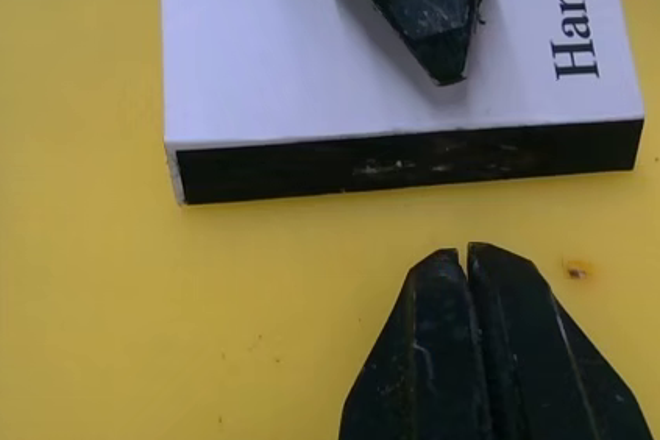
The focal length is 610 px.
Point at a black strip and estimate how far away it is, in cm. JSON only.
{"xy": [362, 164], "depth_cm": 10.7}
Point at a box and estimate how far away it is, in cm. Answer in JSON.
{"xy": [297, 95], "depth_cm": 10.3}
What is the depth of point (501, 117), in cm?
10.7
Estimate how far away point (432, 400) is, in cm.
6.4
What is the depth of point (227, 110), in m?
0.101
